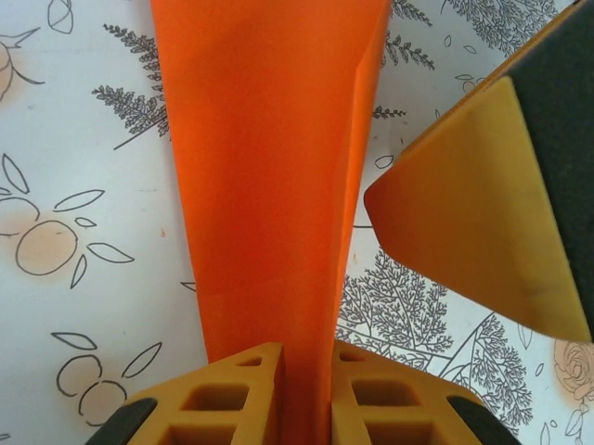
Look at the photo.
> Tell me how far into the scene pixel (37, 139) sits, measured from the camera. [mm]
86 millimeters
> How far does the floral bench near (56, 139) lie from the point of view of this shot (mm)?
87 millimeters
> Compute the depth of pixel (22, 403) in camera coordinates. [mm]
75 millimeters
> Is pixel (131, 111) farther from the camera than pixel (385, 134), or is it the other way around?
pixel (385, 134)
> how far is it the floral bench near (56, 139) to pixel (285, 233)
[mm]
61 millimeters
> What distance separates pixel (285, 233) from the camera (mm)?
101 millimeters
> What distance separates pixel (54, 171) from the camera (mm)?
86 millimeters
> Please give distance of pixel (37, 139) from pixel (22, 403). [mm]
59 millimeters
